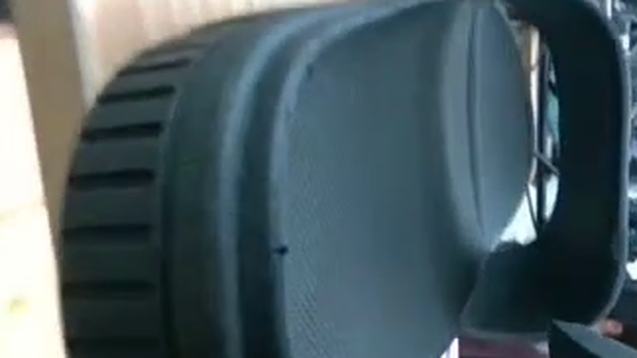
Q: which one is more distant the surface at <8, 156> or the surface at <187, 223>
A: surface at <8, 156>
Q: Could you check which is nearer to the camera, the surface at <32, 321> or the surface at <199, 296>?
A: surface at <199, 296>
Q: Find the distance between the surface at <187, 223> and the surface at <201, 290>. Use centimeters.
A: 0.8
Q: Now find how far the surface at <32, 321> is from the surface at <173, 221>. Use centimeters.
A: 22.3
Q: What is the distance between the camera and the surface at <201, 290> (centimeters)?
A: 7.2
